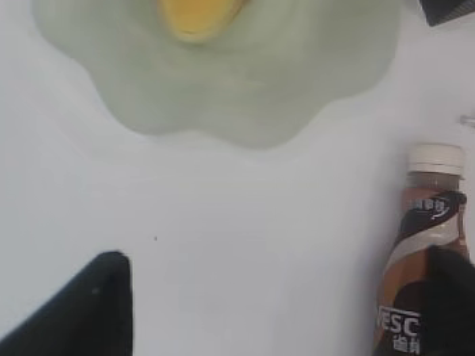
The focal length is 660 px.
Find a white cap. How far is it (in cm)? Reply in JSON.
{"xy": [429, 157], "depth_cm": 38.3}
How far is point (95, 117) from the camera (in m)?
0.408
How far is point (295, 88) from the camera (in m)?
0.391
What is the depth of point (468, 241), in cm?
42.0
